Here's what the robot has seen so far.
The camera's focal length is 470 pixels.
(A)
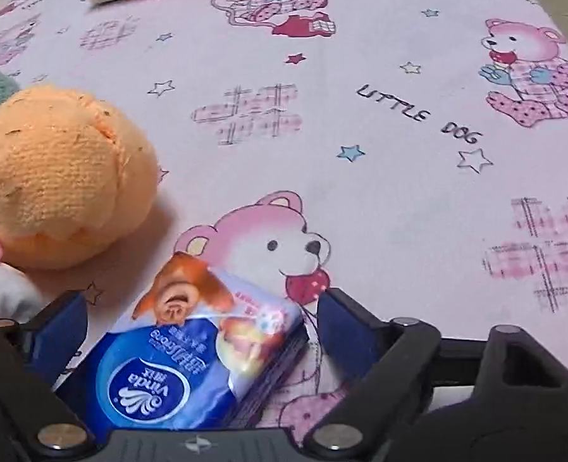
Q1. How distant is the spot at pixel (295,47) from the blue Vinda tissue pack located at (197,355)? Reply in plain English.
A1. Around 21.4 cm, point to point.

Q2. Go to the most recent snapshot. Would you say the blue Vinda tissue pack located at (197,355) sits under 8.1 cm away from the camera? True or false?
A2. False

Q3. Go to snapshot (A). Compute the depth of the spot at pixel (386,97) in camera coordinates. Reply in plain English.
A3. The depth is 23.0 cm.

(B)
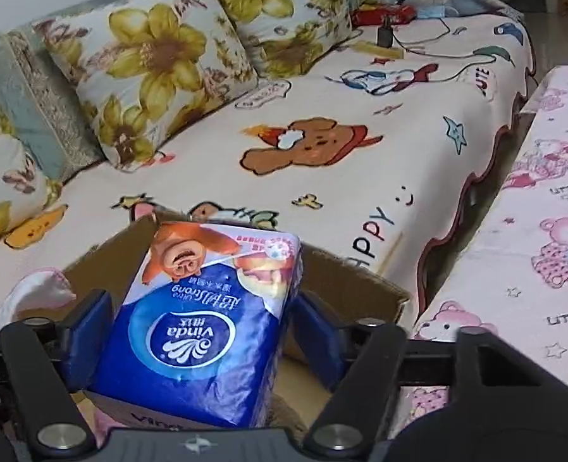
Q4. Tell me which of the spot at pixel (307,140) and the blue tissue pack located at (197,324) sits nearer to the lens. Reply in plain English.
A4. It looks like the blue tissue pack located at (197,324) is nearer.

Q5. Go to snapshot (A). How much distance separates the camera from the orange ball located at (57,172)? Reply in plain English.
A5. Estimated at 13.6 cm.

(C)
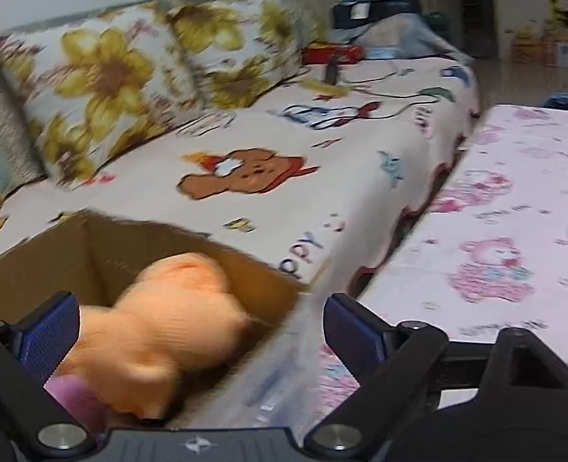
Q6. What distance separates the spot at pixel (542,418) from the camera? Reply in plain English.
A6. 6.2 cm from the camera.

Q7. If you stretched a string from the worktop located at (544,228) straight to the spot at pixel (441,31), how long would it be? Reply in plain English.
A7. Best guess: 151.5 cm.

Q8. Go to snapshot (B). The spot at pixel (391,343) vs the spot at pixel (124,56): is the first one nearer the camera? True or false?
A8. True

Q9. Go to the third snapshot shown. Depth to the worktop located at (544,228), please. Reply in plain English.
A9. The depth is 44.8 cm.

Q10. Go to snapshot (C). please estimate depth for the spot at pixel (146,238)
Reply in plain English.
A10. About 30.8 cm from the camera.

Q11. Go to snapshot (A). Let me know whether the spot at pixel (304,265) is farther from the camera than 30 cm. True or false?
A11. False

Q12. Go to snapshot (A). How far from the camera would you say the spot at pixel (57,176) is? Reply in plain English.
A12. About 13.6 cm from the camera.

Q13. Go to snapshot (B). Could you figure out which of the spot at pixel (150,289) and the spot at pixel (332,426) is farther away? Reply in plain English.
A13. I'd go with the spot at pixel (150,289).

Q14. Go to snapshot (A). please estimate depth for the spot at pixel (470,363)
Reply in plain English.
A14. The depth is 9.2 cm.

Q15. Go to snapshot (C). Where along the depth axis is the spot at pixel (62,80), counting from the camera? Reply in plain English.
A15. Depth: 83.6 cm.

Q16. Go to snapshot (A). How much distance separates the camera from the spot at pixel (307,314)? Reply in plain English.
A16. 16.3 cm.

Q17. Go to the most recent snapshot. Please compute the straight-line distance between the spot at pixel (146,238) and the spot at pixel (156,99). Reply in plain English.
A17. Around 79.8 cm, point to point.

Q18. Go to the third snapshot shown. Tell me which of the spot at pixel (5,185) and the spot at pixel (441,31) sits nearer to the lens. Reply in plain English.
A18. the spot at pixel (5,185)

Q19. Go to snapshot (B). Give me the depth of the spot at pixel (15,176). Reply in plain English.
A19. About 73.3 cm from the camera.

